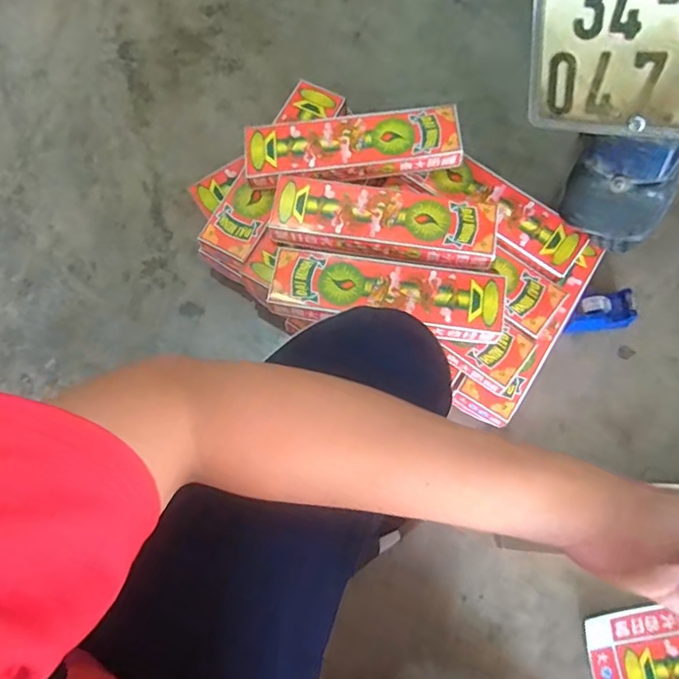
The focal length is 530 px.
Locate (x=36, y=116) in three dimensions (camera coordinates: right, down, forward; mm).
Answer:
(-569, -419, 1000)

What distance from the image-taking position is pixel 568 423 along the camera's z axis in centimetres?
79.7

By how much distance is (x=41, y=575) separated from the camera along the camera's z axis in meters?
0.191

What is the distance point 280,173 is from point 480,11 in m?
0.593

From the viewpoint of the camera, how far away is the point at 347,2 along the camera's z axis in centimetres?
105.4

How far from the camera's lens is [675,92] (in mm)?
432

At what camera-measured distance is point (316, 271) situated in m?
0.718

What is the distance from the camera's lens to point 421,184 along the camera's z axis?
0.792 meters

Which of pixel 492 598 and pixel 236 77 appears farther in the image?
pixel 236 77

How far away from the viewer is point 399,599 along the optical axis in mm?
733

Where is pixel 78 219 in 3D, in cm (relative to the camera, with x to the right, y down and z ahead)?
(-45.5, -21.0, 92.7)

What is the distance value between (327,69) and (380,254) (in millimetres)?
494

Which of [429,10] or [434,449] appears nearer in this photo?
[434,449]

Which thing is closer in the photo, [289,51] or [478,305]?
[478,305]

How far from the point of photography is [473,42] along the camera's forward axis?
101.2 centimetres

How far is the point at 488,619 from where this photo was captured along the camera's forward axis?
73.9 cm

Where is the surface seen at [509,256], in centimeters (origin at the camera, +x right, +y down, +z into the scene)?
(24.2, -11.9, 76.0)

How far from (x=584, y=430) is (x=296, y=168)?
0.574 meters

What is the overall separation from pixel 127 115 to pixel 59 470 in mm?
954

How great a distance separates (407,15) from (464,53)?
14.6cm

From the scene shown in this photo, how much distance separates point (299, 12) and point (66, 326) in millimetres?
748

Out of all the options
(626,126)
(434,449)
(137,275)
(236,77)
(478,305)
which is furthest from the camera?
(236,77)

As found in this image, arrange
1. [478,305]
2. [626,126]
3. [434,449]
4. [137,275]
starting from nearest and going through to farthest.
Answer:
1. [434,449]
2. [626,126]
3. [478,305]
4. [137,275]
